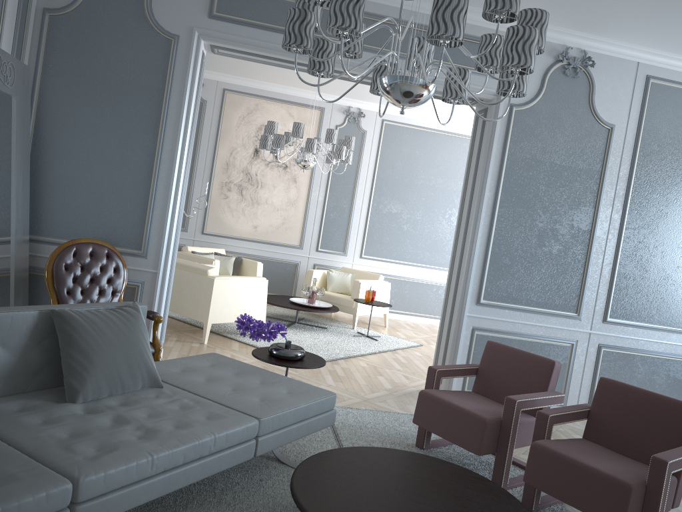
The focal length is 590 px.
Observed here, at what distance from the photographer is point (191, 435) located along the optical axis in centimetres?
202

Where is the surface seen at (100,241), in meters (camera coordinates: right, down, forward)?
(-1.48, -0.03, 3.63)

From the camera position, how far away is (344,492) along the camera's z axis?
2.07m

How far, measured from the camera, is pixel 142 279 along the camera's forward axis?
3839mm

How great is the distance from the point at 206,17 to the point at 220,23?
0.09 meters

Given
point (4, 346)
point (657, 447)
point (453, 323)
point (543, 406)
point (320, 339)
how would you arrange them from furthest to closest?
point (320, 339) → point (453, 323) → point (543, 406) → point (657, 447) → point (4, 346)

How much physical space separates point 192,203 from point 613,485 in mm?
6059

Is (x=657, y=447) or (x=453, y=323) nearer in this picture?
(x=657, y=447)

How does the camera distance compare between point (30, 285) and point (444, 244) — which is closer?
point (30, 285)

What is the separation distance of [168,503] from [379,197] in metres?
5.87

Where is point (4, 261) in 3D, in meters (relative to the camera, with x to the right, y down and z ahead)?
(-1.88, 0.09, 3.31)

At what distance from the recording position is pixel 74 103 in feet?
12.1

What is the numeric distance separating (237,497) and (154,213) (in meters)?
2.05

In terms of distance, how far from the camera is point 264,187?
24.7 ft

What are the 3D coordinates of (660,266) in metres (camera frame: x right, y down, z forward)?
(2.40, 0.15, 4.43)

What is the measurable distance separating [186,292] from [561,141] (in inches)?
128

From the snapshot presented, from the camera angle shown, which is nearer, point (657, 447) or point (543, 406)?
point (657, 447)

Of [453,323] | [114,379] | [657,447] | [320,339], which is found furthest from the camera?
[320,339]

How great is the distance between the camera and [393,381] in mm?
4638

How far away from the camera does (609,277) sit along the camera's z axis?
437 cm

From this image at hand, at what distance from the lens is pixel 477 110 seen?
441 cm

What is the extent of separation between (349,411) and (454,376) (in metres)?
0.75

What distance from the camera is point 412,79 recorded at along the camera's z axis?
7.23ft
